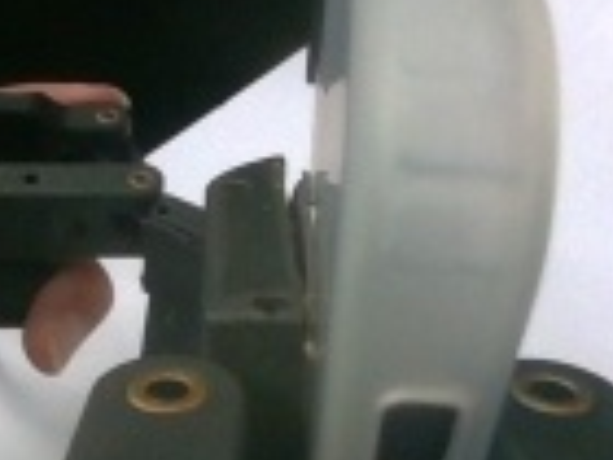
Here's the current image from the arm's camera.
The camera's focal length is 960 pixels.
### Work out which of the spot at pixel (291, 72) and the phone seen at (431, 146) is closer to the camera. Tell me briefly.
The phone seen at (431, 146).

### depth from camera for the spot at pixel (102, 291)
Answer in a sentence.
I'd estimate 8.3 inches.

### Give the 3D distance separating the spot at pixel (610, 159) and the phone seen at (431, 146). Answer in a sentence.
My estimate is 14.1 inches.

### Estimate how far the spot at pixel (102, 291) lies from the spot at pixel (291, 72) in the physical scene. Tell me briefly.
14.5 inches or so.

### How far apart are the spot at pixel (575, 177) and the spot at pixel (448, 435) in real space, point to point? Tell me briefly.
Around 13.5 inches.

### For my depth test, please say which of the spot at pixel (19, 6) and the spot at pixel (610, 159) is the farther object. Answer in a sentence.
It would be the spot at pixel (19, 6).

### what is distance of the spot at pixel (448, 435) to the camera
Tell me briefly.
2.5 inches or so.

### What's the depth to the spot at pixel (24, 383)? Tell me briefly.
17.2 inches from the camera.

